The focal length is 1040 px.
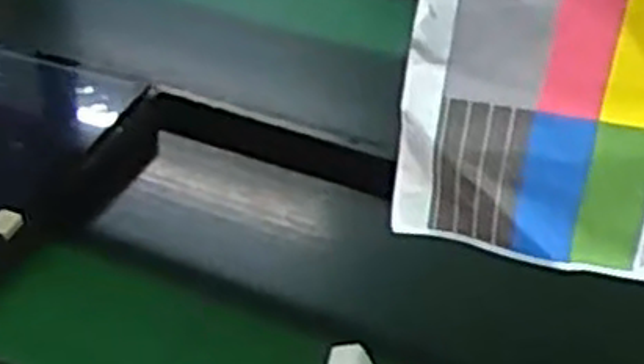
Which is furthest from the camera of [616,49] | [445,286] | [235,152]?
[235,152]

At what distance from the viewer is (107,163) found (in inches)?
32.55

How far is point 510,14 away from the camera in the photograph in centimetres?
38.4

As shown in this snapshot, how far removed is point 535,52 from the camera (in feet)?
1.272

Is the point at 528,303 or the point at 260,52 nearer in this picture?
the point at 528,303

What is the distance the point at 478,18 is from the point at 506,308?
18.02 inches

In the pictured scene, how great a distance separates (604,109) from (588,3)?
4.0 centimetres

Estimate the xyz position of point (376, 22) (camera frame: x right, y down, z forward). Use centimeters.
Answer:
(5.5, -16.0, 105.9)

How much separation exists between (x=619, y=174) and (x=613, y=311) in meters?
0.453

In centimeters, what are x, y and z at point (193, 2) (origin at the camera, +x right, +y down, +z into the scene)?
(-13.4, -18.7, 108.6)

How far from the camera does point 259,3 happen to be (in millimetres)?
1090

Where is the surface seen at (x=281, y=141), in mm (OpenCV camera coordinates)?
(-35, -34, 899)

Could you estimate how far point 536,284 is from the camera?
0.841 metres

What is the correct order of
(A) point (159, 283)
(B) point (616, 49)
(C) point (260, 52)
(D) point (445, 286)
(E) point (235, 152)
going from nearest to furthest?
1. (B) point (616, 49)
2. (A) point (159, 283)
3. (D) point (445, 286)
4. (E) point (235, 152)
5. (C) point (260, 52)

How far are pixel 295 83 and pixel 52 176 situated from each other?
317mm

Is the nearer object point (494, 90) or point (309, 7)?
point (494, 90)

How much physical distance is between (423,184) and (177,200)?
44.6cm

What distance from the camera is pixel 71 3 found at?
3.519 feet

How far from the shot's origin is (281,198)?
85.6 centimetres

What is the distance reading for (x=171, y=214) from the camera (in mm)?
820

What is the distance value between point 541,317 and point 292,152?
0.247 meters

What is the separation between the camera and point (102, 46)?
1057 mm

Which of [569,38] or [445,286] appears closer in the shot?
[569,38]
